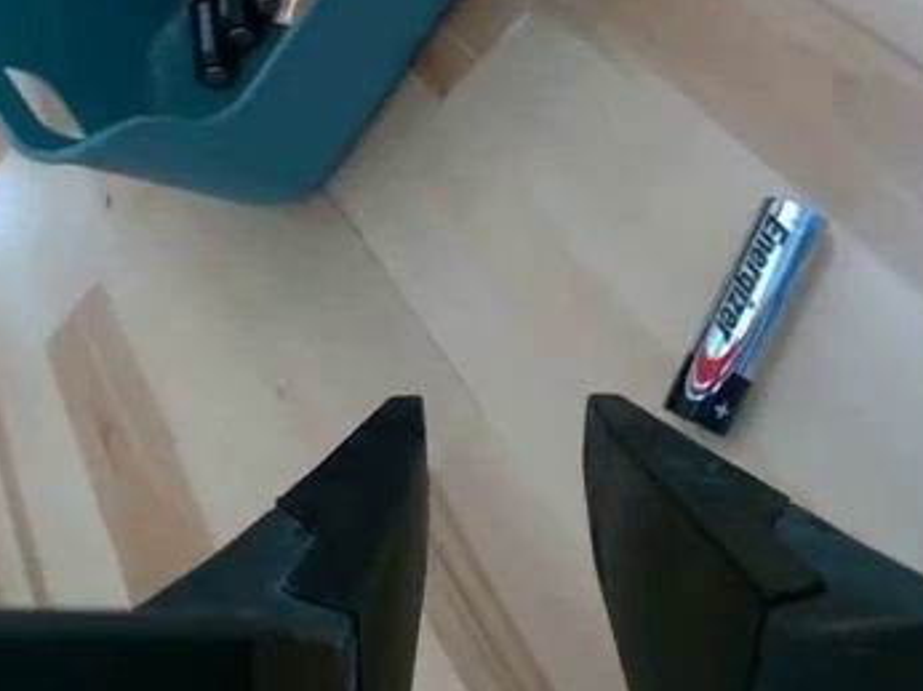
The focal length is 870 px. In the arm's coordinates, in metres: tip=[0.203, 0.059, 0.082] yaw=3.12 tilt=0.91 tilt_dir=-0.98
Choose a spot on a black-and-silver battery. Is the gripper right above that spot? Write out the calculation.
Black-and-silver battery: at (716, 374)
Going straight down, the gripper lands at: (730, 501)
Gap right in the image ≈ 0.005 m
Gap up in the image ≈ 0.023 m
Image right, in the arm's axes = (cos(yaw), sin(yaw)) = (cos(3.12), sin(3.12)) = (-1.000, 0.022)
Image up, in the arm's axes = (-sin(yaw), cos(yaw)) = (-0.022, -1.000)
Move = gap right × image right + gap up × image up = 0.005 × (-1.000, 0.022) + 0.023 × (-0.022, -1.000) = (-0.006, -0.023) m
Goal = tip + move = (0.203, 0.059) + (-0.006, -0.023) = (0.197, 0.036) m
Distance to move = √((-0.006)² + (-0.023)²) = 0.024 m
Lined up (within 0.02 m)? 0.024 ≥ 0.02, so no
